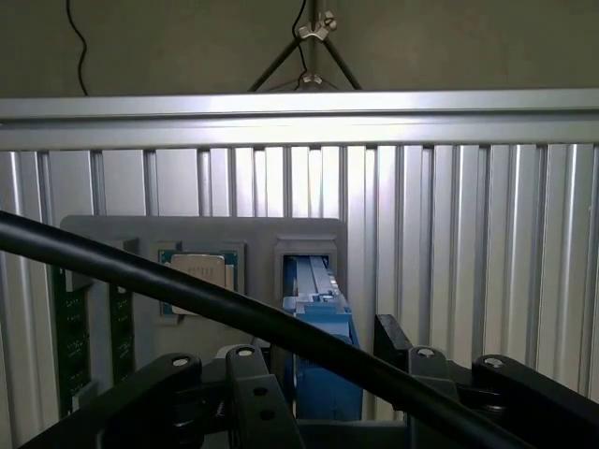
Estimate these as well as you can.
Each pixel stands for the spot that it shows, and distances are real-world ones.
The straight-line distance between the spot at (149, 118) and the spot at (19, 388) is 0.23 m.
From where the picture was taken, the spot at (547, 180) is about 0.26 m away.
From the lens, the spot at (377, 206) is about 0.26 m away.
The distance from the camera to the spot at (577, 390) is 0.27 m.
The depth of the spot at (309, 118) is 0.26 m.
Seen from the camera, the spot at (505, 201) lies at a depth of 0.26 m.
Looking through the camera, the spot at (19, 388) is about 0.28 m away.
